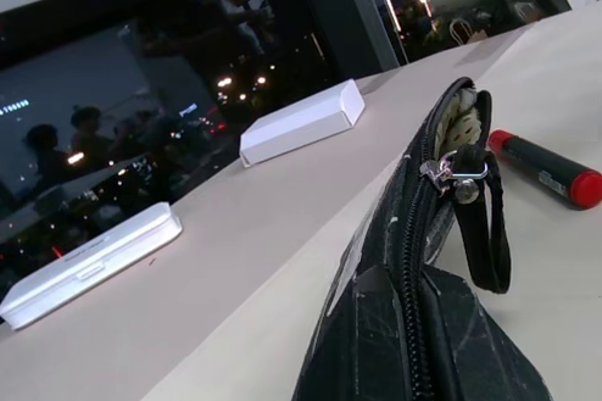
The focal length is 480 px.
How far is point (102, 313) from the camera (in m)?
0.426
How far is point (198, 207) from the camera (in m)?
0.605
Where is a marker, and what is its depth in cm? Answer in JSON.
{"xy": [575, 182], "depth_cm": 22.8}
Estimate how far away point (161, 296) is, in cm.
39.4
